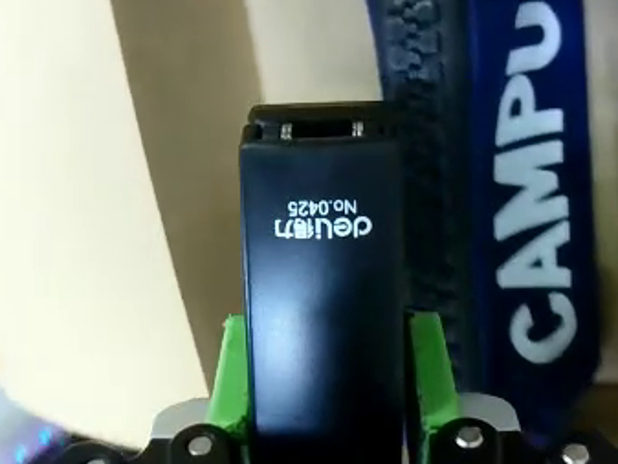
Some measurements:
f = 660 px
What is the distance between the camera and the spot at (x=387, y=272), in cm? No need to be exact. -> 11
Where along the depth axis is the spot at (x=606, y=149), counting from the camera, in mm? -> 246
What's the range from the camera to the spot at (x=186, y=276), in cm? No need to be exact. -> 27
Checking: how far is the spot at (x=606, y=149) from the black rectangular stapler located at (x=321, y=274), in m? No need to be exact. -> 0.18
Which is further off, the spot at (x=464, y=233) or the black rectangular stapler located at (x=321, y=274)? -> spot at (x=464, y=233)
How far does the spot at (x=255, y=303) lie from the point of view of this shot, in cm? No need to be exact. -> 12
